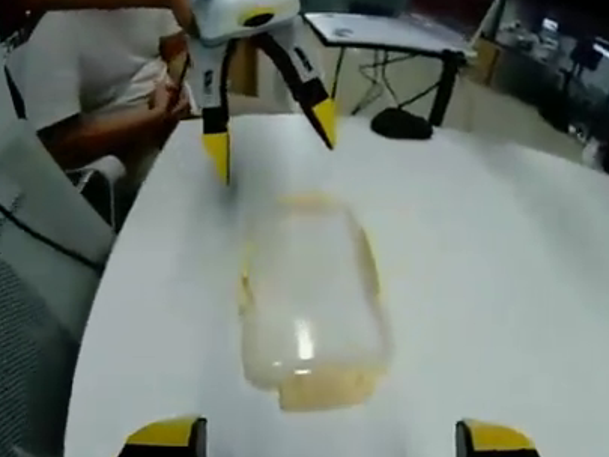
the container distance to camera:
24.1 cm.
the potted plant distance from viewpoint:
Not in frame.
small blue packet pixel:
Can't see any small blue packet.
